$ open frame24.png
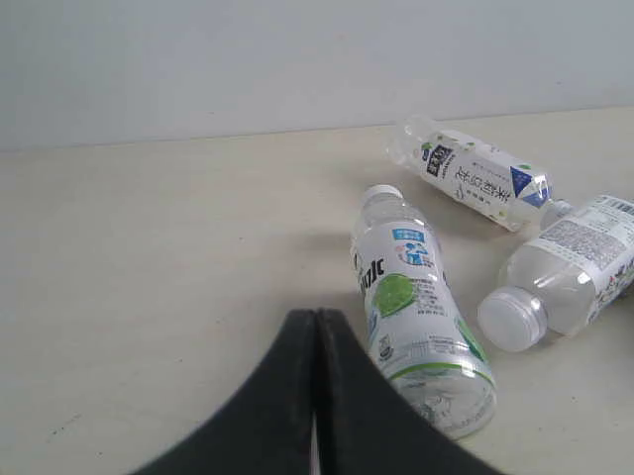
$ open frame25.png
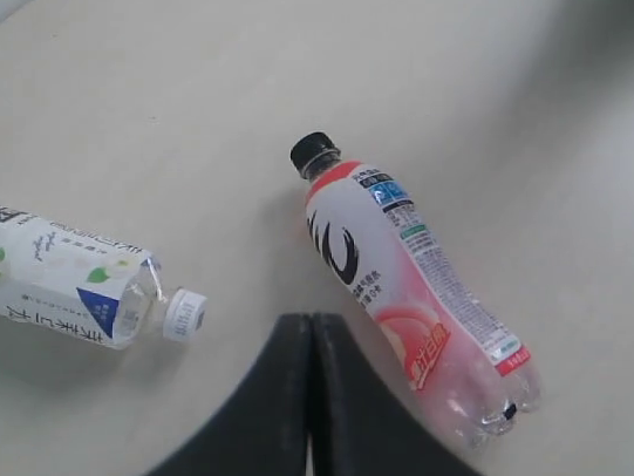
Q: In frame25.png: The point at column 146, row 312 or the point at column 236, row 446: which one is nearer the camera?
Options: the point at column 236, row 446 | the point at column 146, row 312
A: the point at column 236, row 446
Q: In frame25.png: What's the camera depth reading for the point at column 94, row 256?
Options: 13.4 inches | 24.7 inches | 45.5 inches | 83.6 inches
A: 13.4 inches
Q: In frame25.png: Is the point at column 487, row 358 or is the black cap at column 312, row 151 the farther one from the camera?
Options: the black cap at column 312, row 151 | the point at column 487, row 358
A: the black cap at column 312, row 151
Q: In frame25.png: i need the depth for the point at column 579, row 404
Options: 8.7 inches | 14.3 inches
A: 14.3 inches
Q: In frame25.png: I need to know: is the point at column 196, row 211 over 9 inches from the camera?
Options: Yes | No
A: Yes
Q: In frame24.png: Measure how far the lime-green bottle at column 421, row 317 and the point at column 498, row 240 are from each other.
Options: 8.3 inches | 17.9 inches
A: 8.3 inches
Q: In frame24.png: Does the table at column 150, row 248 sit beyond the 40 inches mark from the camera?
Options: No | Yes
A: No
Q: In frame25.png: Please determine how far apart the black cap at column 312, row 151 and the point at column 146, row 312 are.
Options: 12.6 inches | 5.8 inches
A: 5.8 inches
